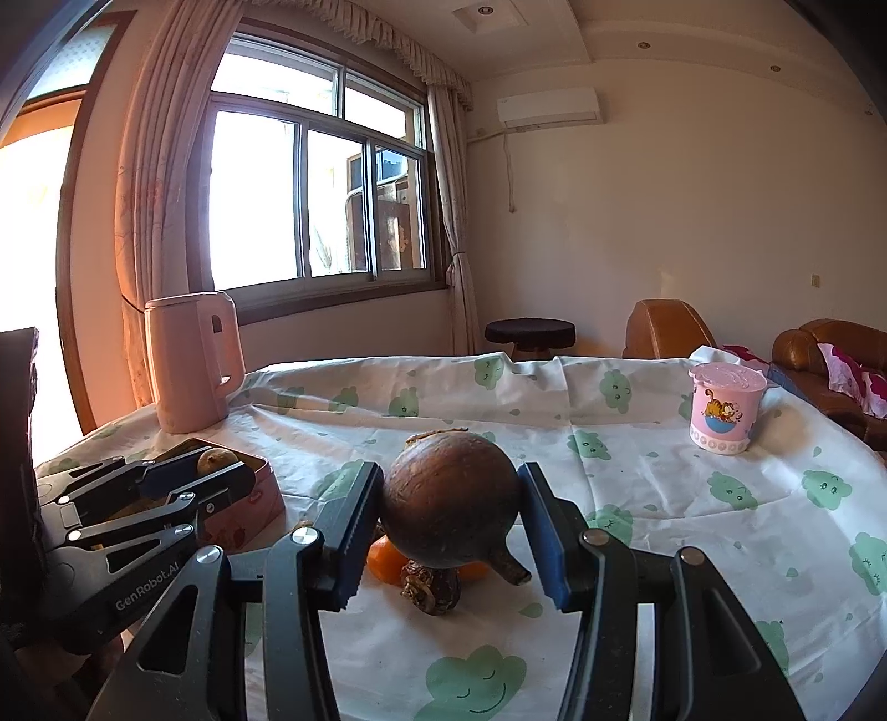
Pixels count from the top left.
Would the pink cartoon mug sit on the right once the photo is rotated through 180 degrees?
Options: yes | no
no
If some code reports x(the dark wrinkled fruit @ x=432, y=589) < x(the pink cartoon mug) for this photo, which way across the image, right or left, does its x-axis run?
Options: right | left
right
When painting this scene from back to front, would the dark wrinkled fruit @ x=432, y=589 be painted before the pink cartoon mug?
Options: no | yes
no
If y grows downward from the top of the photo, does the dark wrinkled fruit @ x=432, y=589 have a smaller y than the pink cartoon mug?
Options: yes | no
no
